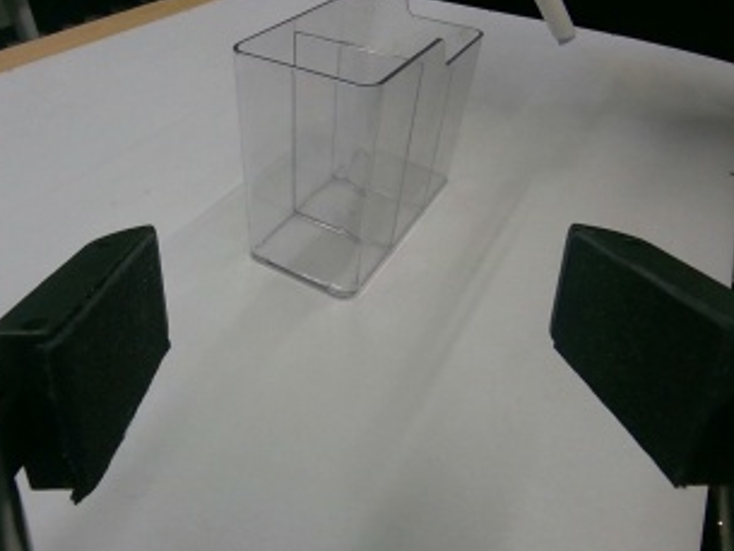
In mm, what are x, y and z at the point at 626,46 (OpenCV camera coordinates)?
(249, -221, 526)

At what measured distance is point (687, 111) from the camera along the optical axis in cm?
42.7

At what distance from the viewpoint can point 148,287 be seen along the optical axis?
0.305 ft

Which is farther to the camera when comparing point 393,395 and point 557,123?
point 557,123

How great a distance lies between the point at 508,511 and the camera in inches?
7.05

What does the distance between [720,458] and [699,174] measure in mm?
340

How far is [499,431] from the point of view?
201 millimetres

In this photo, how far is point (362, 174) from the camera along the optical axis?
20.0 centimetres

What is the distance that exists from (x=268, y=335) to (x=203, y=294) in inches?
1.57

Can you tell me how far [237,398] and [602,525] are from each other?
135 millimetres

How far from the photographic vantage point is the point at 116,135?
336 millimetres

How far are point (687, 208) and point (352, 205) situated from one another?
0.229 m

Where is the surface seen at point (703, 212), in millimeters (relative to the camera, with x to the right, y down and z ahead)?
(198, -37, 325)

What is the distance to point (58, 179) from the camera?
0.296 meters

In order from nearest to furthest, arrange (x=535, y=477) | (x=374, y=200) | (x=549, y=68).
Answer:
1. (x=535, y=477)
2. (x=374, y=200)
3. (x=549, y=68)

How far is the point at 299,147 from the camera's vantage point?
203mm

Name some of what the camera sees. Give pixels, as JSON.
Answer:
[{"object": "clear box", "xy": [342, 135]}]

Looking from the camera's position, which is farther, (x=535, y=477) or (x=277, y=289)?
(x=277, y=289)
